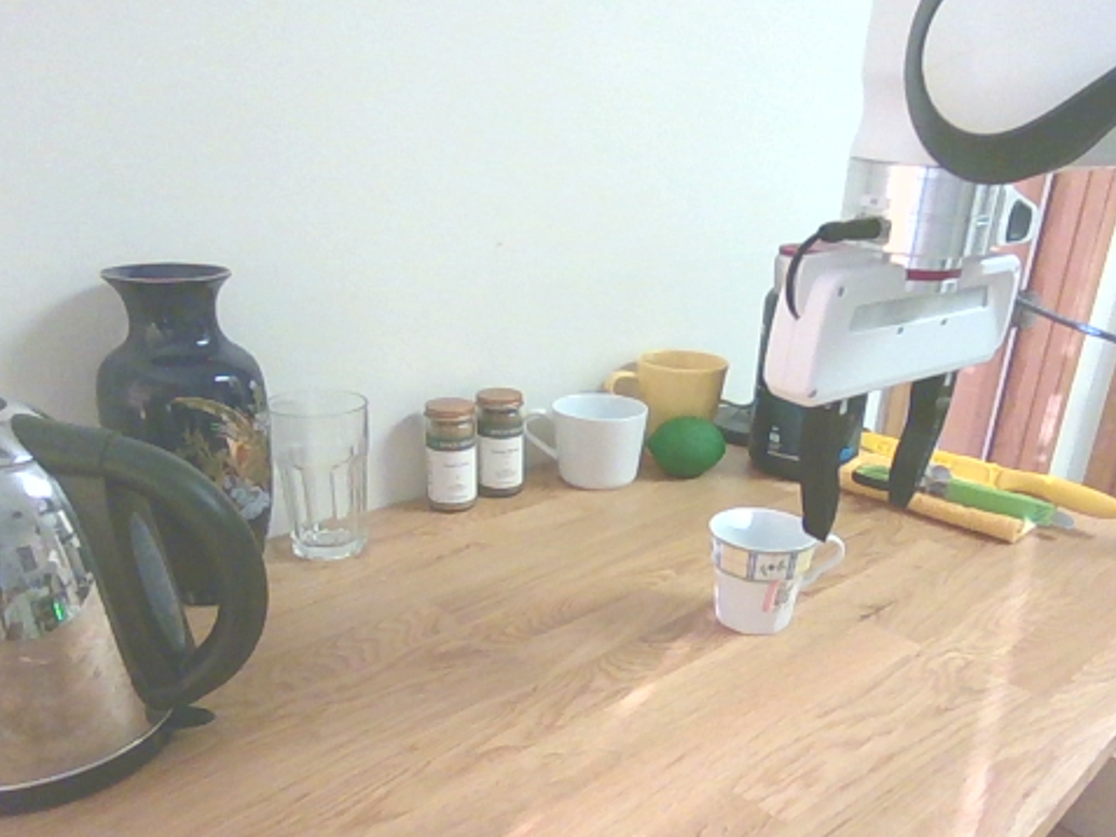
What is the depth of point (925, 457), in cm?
61.8
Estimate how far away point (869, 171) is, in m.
0.498
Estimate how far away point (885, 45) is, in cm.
47.3
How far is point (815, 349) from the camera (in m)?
0.494
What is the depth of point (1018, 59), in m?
0.349
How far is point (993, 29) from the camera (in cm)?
35.1
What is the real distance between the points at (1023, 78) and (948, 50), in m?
0.033
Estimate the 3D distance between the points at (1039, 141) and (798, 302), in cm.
15.0
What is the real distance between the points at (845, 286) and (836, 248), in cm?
2.3
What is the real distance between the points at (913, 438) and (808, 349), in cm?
16.2
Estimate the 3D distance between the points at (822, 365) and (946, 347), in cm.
11.8
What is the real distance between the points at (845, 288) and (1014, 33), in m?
0.155
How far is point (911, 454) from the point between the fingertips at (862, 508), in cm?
5.1
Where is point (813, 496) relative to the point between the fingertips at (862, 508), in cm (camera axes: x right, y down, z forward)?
-4.2, -0.6, -3.5
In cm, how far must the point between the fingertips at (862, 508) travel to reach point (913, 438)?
5.9
